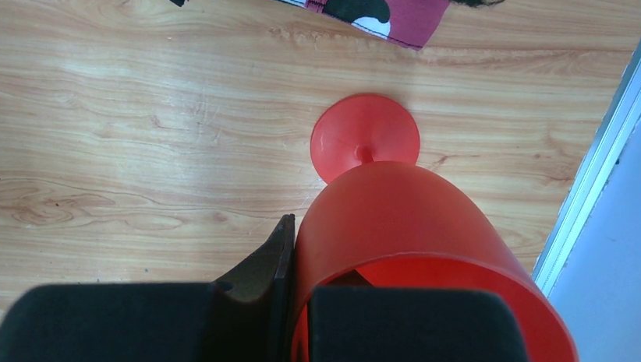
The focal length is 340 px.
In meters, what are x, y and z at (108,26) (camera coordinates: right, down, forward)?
(-0.126, -0.092, 0.196)

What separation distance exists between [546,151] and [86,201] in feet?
1.106

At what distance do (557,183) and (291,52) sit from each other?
0.699 feet

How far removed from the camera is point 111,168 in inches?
9.33

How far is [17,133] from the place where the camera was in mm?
224

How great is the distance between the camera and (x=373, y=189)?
10.4 cm

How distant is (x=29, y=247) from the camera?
26.7 cm

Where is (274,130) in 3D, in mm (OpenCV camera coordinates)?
(-31, -34, 226)

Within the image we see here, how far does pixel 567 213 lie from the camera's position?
28.8 centimetres

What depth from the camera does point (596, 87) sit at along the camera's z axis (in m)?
0.216

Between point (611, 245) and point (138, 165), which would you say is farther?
point (611, 245)

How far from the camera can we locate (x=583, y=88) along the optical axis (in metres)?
0.216

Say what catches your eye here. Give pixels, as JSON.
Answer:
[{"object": "red wine glass", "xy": [411, 219]}, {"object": "patterned pink cloth", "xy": [364, 5]}]

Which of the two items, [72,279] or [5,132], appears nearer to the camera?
[5,132]

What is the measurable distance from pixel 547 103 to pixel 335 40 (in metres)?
0.145

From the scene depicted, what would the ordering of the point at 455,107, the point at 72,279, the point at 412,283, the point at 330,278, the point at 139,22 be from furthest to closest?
the point at 72,279 > the point at 455,107 > the point at 139,22 > the point at 412,283 > the point at 330,278

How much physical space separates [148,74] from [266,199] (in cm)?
11.4

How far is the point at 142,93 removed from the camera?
21.4 centimetres
